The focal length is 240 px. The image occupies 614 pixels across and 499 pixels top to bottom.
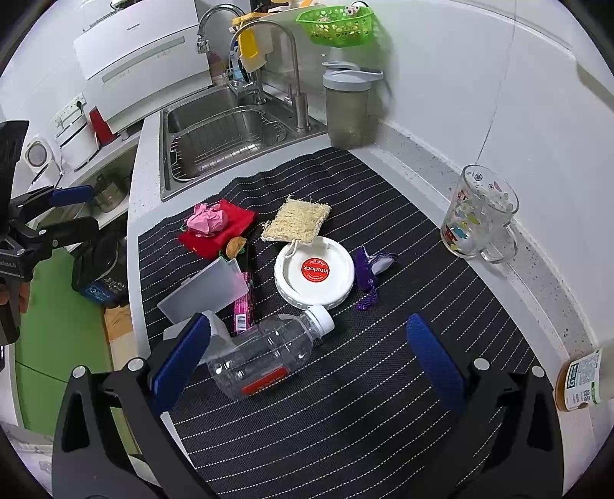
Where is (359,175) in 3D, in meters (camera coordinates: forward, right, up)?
(0.391, 0.091, 0.127)

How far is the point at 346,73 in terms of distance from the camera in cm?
31.6

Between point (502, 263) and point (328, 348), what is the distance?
28.9 cm

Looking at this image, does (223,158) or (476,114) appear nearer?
(476,114)

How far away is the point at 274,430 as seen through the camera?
19.1 cm

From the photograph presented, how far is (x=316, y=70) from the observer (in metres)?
0.488

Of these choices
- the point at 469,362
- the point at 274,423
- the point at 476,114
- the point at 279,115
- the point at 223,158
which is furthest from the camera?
the point at 223,158

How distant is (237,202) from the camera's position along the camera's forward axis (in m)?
0.363

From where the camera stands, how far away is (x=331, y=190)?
37.4cm

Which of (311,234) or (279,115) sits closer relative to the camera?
(311,234)

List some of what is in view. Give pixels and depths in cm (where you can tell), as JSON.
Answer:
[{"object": "white lid", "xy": [314, 271], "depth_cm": 27.9}, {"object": "clear plastic bottle", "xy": [269, 355]}]

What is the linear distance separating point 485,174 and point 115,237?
1.569m

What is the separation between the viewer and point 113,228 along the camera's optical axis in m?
1.075

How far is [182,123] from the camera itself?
0.840 meters

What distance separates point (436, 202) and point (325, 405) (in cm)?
34.3

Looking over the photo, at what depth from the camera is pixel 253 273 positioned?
0.987ft

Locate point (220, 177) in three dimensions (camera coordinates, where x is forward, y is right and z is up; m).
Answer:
(0.421, -0.168, 0.137)

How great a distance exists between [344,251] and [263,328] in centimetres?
13.6
